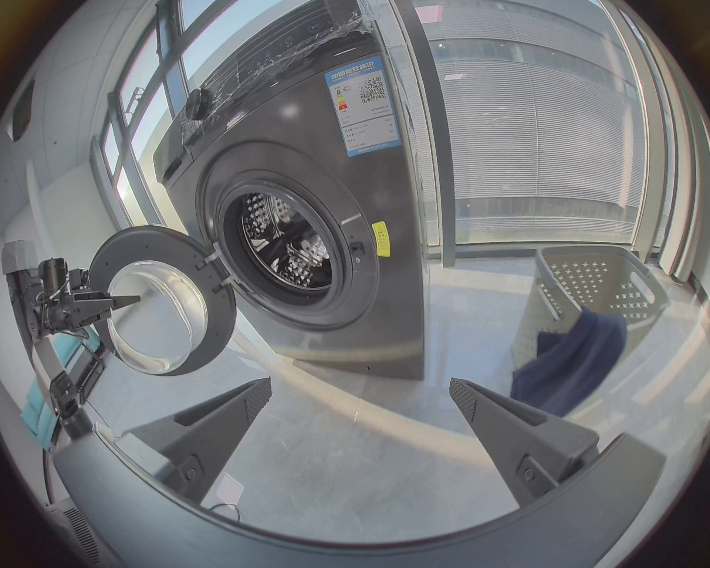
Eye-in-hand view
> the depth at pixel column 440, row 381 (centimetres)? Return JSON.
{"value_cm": 52.4}
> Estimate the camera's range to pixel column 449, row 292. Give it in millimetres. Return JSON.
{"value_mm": 809}
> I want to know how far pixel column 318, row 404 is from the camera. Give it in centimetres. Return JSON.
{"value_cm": 55.9}
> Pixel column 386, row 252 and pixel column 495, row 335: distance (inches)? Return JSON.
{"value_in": 23.1}
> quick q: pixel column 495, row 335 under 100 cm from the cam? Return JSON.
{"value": true}
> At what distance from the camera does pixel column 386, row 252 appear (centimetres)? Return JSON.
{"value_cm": 28.8}
